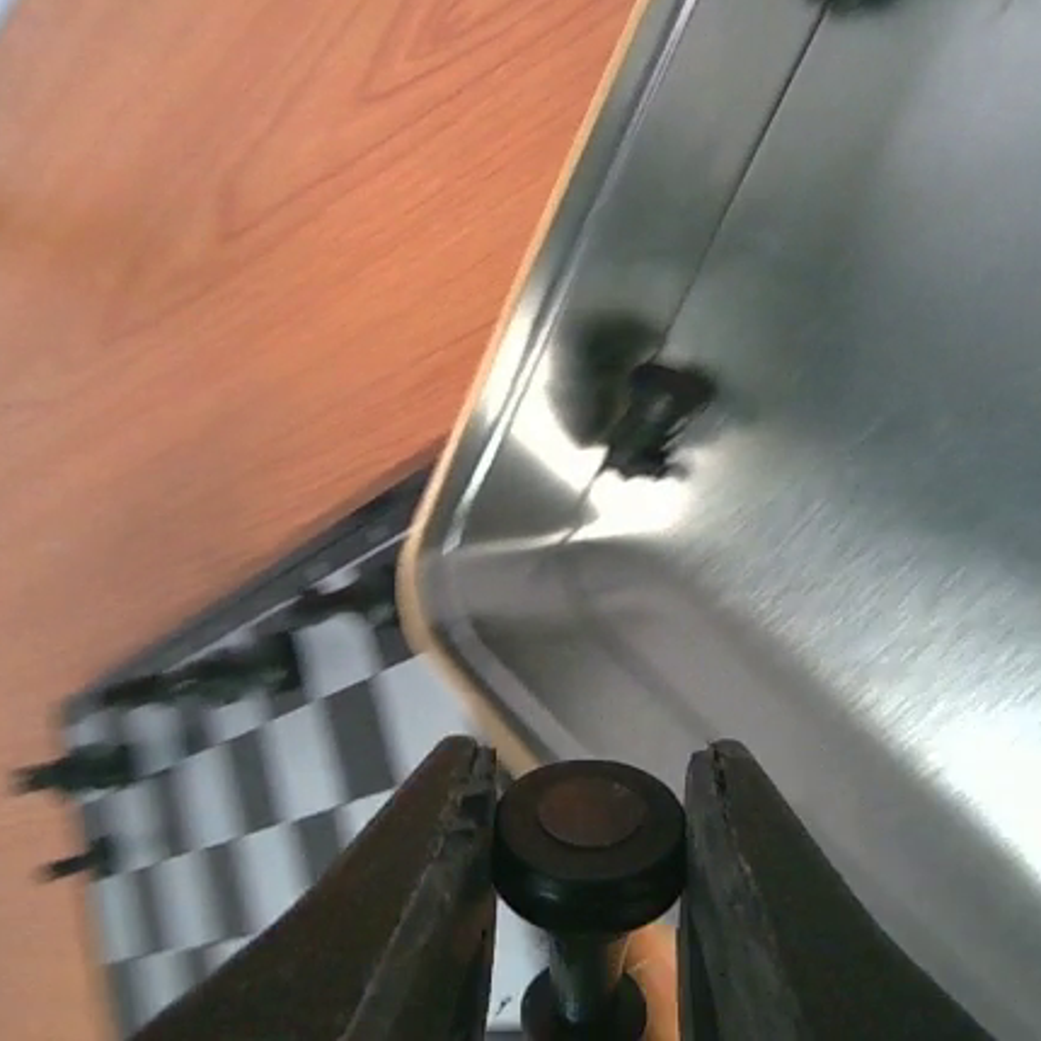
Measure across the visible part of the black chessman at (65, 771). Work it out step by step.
Actual span ≈ 4.7 cm
Endpoints: (16, 779), (134, 761)
Apparent span = √((134 - 16)² + (779 - 761)²) = 119 px
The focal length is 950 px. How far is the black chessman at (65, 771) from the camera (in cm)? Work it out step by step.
Depth = focal length · actual span / apparent span = 950 · 4.7 / 119 = 37.5 cm
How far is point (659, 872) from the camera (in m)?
0.082
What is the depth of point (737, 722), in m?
0.208
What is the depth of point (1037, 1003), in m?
0.167
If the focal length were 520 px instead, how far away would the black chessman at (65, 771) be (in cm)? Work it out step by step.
Depth = focal length · actual span / apparent span = 520 · 4.7 / 119 = 20.5 cm
